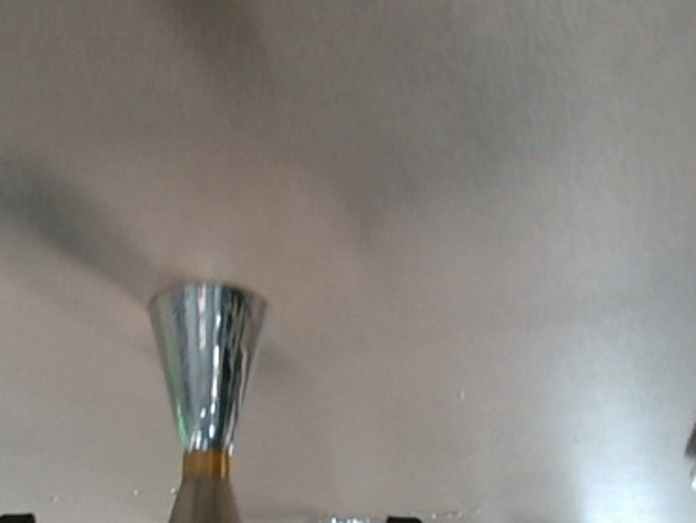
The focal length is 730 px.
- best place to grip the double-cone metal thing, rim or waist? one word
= Waist
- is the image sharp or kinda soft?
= It's soft and grainy, with little fine detail.
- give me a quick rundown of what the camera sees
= A shiny metal cone-shaped cup with a gold-coloured band at its narrow waist is at the lower left, against a plain greyish surface. There are soft shadows, a bright glare at the lower right and a few small specks near the bottom. Small bits of dark objects poke in at the bottom and right edges.
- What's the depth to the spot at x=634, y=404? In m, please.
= 0.366
